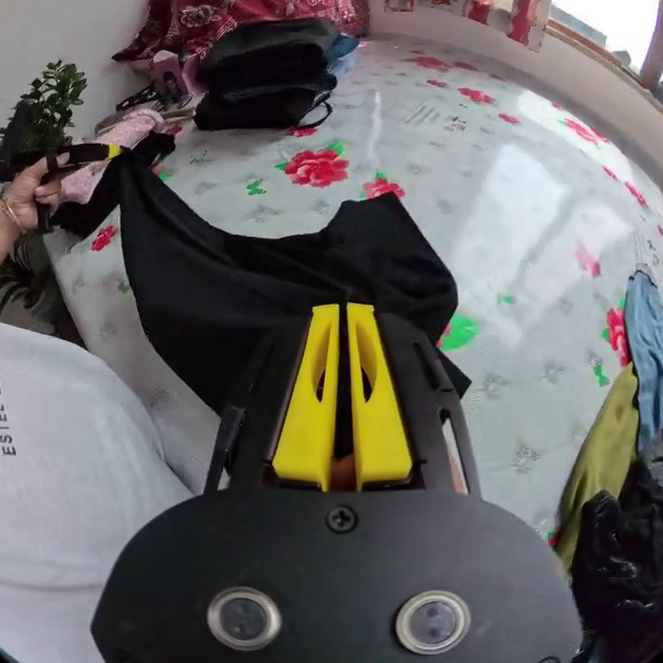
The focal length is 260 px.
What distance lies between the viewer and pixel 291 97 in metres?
0.506

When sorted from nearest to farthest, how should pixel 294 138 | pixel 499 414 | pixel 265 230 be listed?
pixel 499 414 < pixel 265 230 < pixel 294 138

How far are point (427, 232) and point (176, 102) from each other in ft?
3.783

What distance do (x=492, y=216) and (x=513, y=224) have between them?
49 millimetres

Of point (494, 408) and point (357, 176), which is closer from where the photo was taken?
point (494, 408)

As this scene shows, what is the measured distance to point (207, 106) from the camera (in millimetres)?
548

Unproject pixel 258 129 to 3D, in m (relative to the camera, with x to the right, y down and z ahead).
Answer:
(-0.205, -0.559, 0.590)

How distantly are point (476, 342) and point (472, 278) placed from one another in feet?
0.369

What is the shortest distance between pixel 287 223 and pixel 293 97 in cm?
39.5

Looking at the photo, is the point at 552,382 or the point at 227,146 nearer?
the point at 552,382

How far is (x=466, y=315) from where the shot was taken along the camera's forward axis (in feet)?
1.241

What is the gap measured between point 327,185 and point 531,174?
1.771 feet

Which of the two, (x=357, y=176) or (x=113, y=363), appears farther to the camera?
(x=357, y=176)

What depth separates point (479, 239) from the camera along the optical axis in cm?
42.7

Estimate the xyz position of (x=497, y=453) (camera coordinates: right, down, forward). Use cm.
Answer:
(22.8, 17.2, 30.7)

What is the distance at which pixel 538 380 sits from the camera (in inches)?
13.21

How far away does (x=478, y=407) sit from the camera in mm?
330

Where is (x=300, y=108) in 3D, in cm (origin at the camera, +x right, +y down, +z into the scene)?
(-8.1, -56.5, 52.6)

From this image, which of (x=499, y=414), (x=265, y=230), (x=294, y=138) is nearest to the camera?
(x=499, y=414)

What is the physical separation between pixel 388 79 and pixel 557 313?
38.70 inches

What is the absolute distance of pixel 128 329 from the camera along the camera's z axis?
39.5cm

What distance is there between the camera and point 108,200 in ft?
1.611

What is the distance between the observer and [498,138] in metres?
0.551
